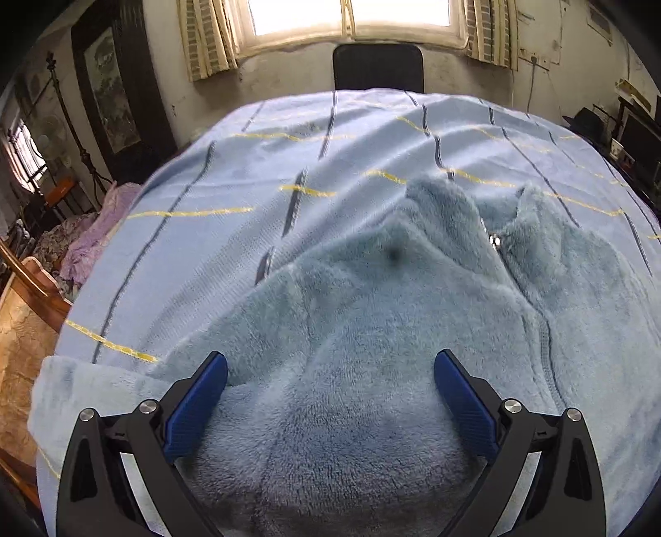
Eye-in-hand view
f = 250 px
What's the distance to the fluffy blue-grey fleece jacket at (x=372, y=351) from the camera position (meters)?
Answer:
0.113 m
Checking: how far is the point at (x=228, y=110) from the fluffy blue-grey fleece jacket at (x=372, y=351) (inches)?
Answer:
57.9 in
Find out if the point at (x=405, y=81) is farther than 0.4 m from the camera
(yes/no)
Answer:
Yes
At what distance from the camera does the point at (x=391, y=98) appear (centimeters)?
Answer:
39.7 cm
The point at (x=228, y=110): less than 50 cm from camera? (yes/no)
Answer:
No
